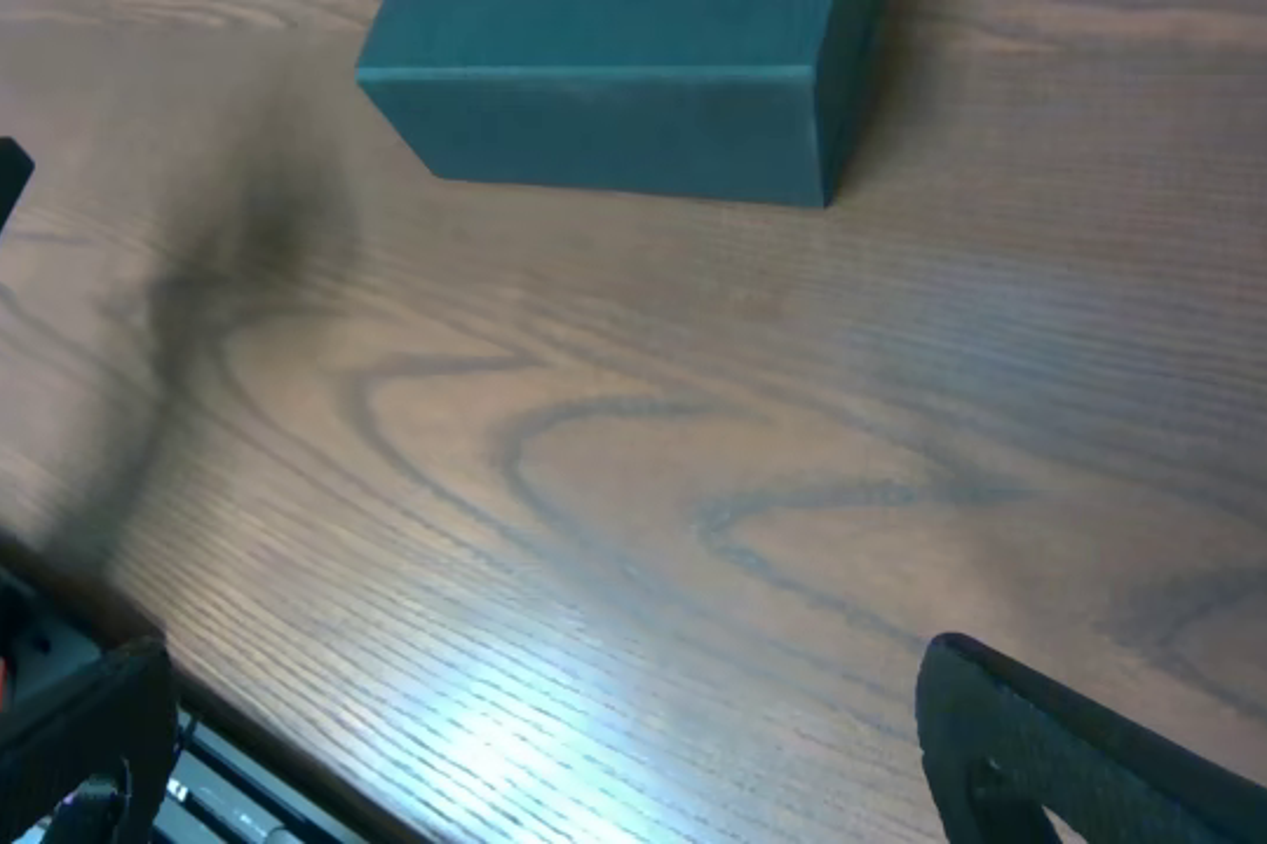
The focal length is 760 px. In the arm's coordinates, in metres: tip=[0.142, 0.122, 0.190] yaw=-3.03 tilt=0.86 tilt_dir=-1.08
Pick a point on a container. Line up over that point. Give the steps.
Container: pixel (611, 85)
Spot straight below the gripper: (763, 702)
Gap right in the picture ~ -0.024 m
Gap up in the picture ~ 0.217 m
Picture right, in the arm's axes = (cos(yaw), sin(yaw)) = (cos(-3.03), sin(-3.03)) = (-0.994, -0.111)
Picture up, in the arm's axes = (-sin(yaw), cos(yaw)) = (0.111, -0.994)
Move = gap right * picture right + gap up * picture up = -0.024 * (-0.994, -0.111) + 0.217 * (0.111, -0.994) = (0.048, -0.213) m
Goal = tip + move = (0.142, 0.122) + (0.048, -0.213) = (0.190, -0.091) m
Length of the move = sqrt(0.048**2 + (-0.213)**2) = 0.218 m
Lined up before moving (within 0.02 m)? 0.218 >= 0.02, so no
